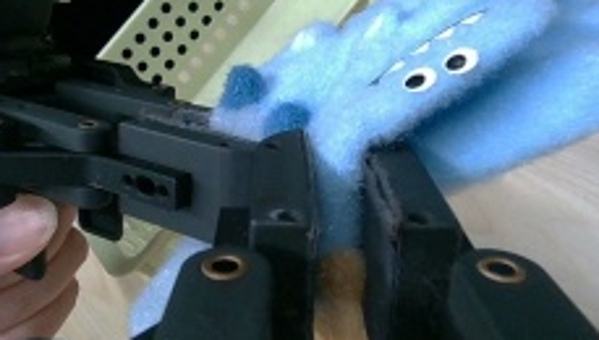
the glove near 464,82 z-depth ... 8.8 centimeters
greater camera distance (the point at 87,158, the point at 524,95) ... the point at 87,158
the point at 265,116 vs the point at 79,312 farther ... the point at 79,312
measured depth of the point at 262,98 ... 12.1 centimeters
